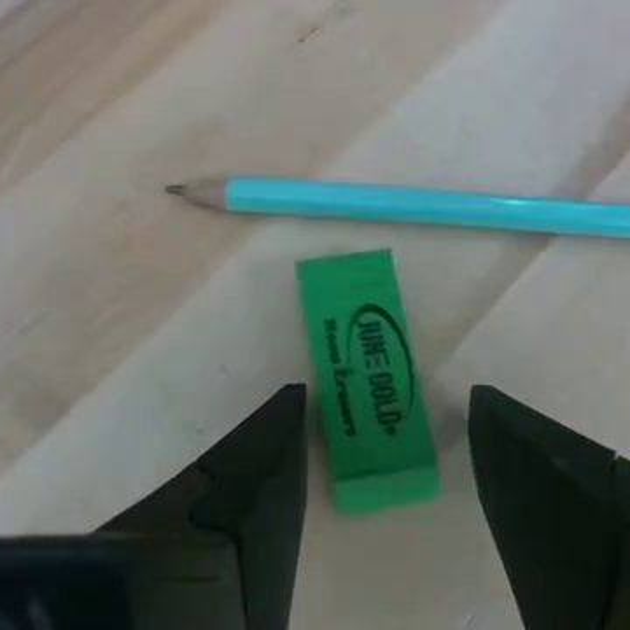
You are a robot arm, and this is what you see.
If a tool must reach the teal pencil at [543, 216] from the side not facing the green eraser at [366, 406], is that right or left, from the camera's view? -> Right.
Which direction, left or right as seen in the image, should the green eraser at [366, 406] be nudged to get it closer to the teal pencil at [543, 216]? -> Right.
